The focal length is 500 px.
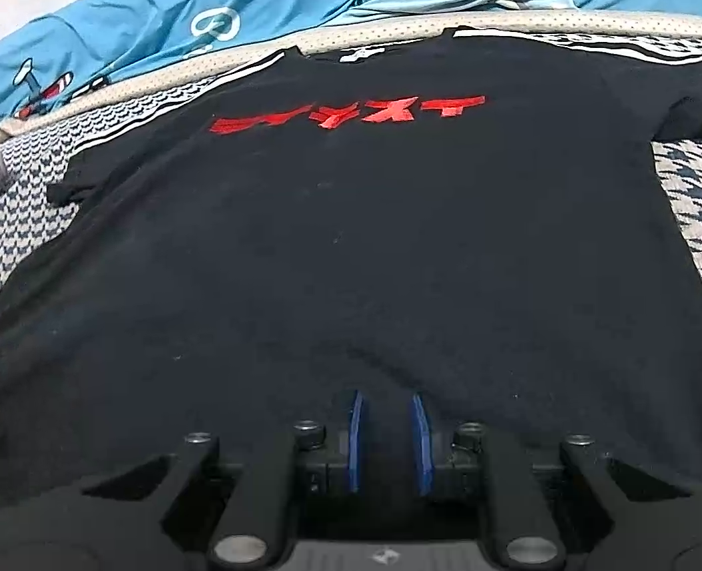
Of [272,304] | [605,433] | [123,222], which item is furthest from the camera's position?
[123,222]

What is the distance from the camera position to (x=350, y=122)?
352 mm

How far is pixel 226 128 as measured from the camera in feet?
1.286

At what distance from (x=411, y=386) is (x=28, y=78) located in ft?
2.877

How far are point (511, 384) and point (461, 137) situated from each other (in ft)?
0.626

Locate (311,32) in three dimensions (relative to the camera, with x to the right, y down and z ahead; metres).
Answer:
(-0.050, -0.297, 0.531)

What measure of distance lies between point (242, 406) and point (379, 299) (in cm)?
7.2

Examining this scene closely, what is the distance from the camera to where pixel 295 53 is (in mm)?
479

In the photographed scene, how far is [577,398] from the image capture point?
0.150 meters

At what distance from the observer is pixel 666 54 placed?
34.0 centimetres

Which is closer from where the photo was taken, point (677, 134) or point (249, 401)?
point (249, 401)

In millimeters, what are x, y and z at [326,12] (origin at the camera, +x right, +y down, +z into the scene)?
(-34, -326, 531)

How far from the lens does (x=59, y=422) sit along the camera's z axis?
0.646 feet

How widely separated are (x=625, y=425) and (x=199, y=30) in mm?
659

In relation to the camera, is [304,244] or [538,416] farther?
[304,244]

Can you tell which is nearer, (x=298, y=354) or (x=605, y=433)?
(x=605, y=433)

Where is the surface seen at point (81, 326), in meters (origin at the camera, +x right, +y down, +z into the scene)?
(-0.146, 0.022, 0.239)

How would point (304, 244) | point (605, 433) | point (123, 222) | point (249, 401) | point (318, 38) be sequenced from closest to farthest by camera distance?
point (605, 433)
point (249, 401)
point (304, 244)
point (123, 222)
point (318, 38)

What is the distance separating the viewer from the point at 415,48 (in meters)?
0.429

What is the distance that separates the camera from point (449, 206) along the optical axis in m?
0.248

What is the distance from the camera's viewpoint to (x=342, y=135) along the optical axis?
338 mm

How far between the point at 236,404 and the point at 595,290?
0.148 m

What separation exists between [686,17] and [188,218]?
552mm
